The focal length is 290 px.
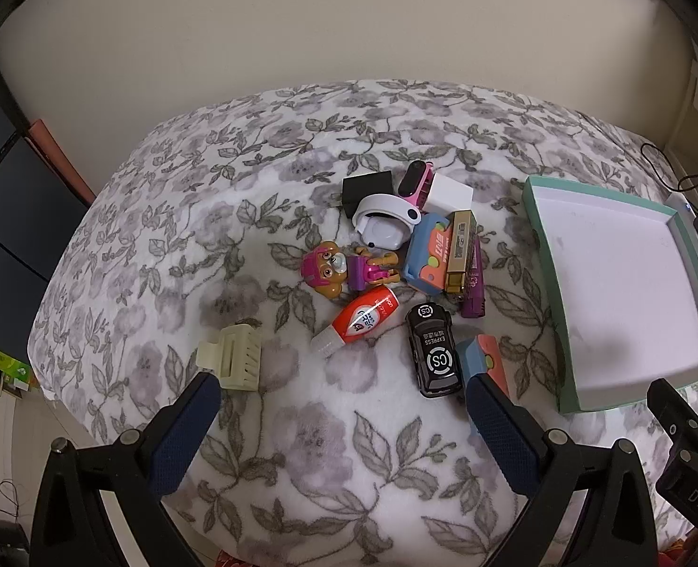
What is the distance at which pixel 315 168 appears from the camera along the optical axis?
33.3cm

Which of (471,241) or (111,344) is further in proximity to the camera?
(111,344)

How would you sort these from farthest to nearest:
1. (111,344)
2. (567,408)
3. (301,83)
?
(301,83), (111,344), (567,408)

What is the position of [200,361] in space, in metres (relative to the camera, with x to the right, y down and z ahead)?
(-0.120, 0.063, 0.208)

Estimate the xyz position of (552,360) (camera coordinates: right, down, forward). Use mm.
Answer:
(167, 61, 188)

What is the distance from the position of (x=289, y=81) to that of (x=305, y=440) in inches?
24.64

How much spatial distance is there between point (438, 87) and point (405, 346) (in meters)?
0.45

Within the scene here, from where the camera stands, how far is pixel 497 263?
23.8 centimetres

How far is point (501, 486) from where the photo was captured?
151 millimetres

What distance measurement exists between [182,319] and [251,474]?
169mm

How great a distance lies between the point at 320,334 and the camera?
22.0cm

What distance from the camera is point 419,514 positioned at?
0.500 ft

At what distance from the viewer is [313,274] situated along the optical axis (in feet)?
0.74

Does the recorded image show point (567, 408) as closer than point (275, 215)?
Yes

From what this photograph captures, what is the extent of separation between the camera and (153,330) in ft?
0.87

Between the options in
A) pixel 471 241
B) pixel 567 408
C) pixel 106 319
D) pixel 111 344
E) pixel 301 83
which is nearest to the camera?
pixel 567 408

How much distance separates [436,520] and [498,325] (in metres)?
0.16

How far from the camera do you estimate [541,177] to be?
0.24m

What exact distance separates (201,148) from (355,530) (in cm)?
57.5

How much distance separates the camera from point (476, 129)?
0.33 m

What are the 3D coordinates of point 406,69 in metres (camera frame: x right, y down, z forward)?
(0.108, -0.395, 0.420)

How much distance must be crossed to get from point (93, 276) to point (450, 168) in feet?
1.80

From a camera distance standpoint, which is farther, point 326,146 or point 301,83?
point 301,83
